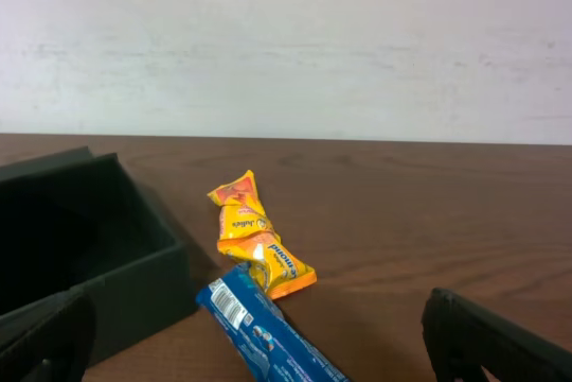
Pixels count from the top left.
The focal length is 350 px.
Looking at this frame, how far are the fingertips from the blue packet at (282, 357) in cm?
14.4

Along the viewing direction, how far away is the yellow-orange packet at (249, 242) in cm?
32.1

How far left or right should I steer the arm to line up with the yellow-orange packet at (249, 242) in cm? Count right as positive.
-0.6

